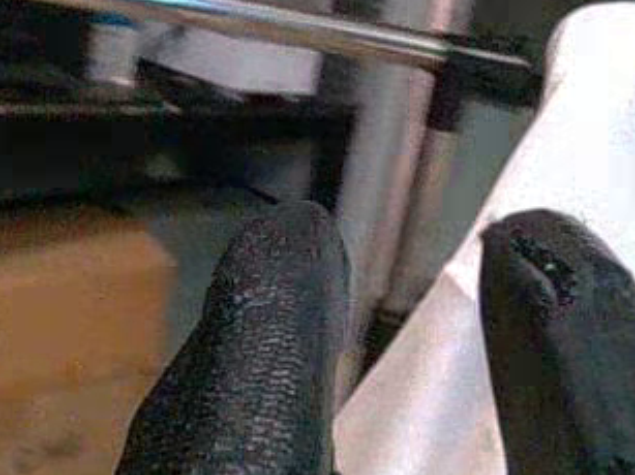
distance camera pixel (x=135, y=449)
approximately 6.3 cm
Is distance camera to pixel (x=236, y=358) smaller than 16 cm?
yes
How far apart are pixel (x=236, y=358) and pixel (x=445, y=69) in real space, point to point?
approximately 41.7 cm
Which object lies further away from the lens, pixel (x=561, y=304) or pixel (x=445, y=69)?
pixel (x=445, y=69)
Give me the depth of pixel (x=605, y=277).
approximately 7.4 cm
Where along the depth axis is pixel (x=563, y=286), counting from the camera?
approximately 7.5 cm
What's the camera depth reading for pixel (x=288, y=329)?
approximately 7.0 cm
